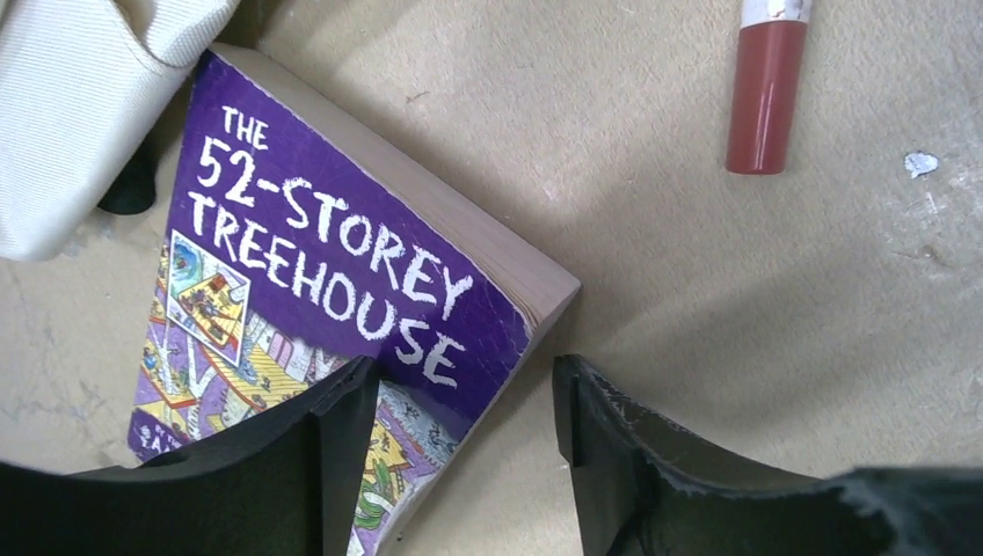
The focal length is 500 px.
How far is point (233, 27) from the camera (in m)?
0.16
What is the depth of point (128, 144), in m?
0.15
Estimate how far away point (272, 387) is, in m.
0.18
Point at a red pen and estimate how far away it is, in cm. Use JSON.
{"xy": [779, 31], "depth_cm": 9.9}
